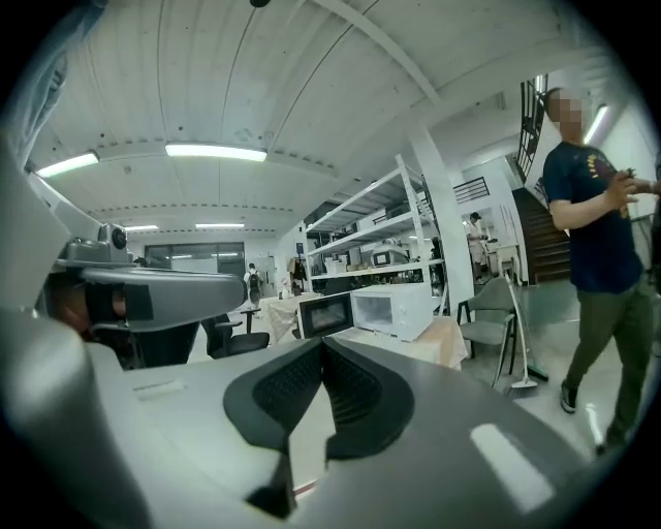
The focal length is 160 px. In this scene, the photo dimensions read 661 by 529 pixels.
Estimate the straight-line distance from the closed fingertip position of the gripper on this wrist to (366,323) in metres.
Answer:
0.89

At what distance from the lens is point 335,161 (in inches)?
92.74

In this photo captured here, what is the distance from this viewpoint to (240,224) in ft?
11.76

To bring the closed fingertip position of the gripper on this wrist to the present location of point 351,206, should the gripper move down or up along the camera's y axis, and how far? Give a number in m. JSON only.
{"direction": "up", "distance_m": 0.744}

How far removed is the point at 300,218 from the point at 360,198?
103.53 inches

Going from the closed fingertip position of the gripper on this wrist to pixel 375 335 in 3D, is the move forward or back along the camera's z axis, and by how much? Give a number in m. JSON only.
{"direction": "forward", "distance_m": 0.699}

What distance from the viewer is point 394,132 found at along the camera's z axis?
1.61 m

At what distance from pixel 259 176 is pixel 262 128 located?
1.02 m

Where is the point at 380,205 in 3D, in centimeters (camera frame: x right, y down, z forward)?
(67.1, -75.0, 196.2)

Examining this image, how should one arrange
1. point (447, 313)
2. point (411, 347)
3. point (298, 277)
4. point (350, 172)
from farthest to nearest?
point (298, 277)
point (350, 172)
point (447, 313)
point (411, 347)

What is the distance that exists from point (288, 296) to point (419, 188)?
2.11 meters

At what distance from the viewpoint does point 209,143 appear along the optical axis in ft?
3.76

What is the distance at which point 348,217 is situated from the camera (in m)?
2.30

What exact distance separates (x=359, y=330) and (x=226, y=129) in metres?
2.45

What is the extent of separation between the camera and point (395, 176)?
123.0 centimetres

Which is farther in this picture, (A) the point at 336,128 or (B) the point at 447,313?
(A) the point at 336,128

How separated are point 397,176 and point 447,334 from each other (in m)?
1.32

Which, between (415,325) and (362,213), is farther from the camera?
(362,213)

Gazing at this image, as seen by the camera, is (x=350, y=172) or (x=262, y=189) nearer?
(x=350, y=172)

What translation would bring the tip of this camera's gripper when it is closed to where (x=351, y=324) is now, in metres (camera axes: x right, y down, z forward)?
(0.145, 0.358, 0.852)

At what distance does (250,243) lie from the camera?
4.91 m

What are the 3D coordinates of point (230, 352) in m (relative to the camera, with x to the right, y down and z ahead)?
(-0.857, 0.791, 1.099)

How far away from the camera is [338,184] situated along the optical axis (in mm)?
2729

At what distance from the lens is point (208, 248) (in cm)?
437.3

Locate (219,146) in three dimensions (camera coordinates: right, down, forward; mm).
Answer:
(-1171, -1217, 1217)

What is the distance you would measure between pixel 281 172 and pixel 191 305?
2920 millimetres

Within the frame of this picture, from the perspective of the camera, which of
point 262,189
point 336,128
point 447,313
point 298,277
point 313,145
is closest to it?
point 447,313
